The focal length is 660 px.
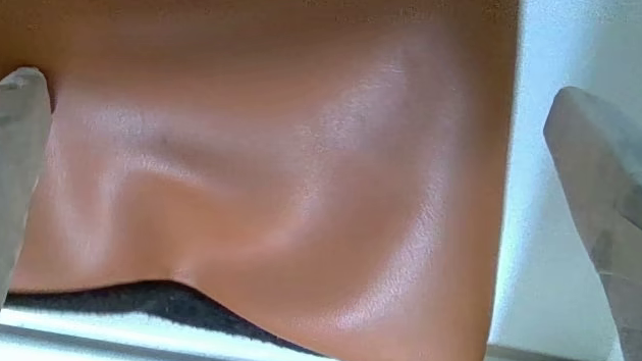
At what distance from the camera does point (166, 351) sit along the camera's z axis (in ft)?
0.786

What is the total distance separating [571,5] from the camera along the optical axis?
0.879 feet

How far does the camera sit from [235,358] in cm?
25.0

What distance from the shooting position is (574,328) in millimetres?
306
